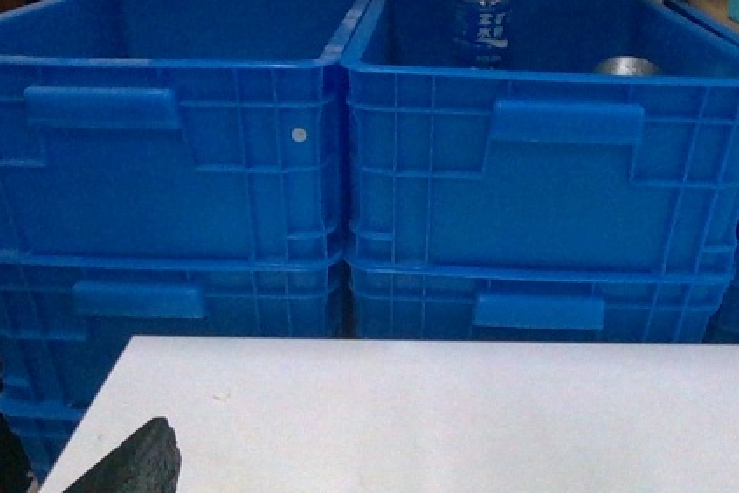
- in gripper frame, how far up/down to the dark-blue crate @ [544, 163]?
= 11.6 cm down
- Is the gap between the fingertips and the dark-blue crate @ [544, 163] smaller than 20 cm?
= No
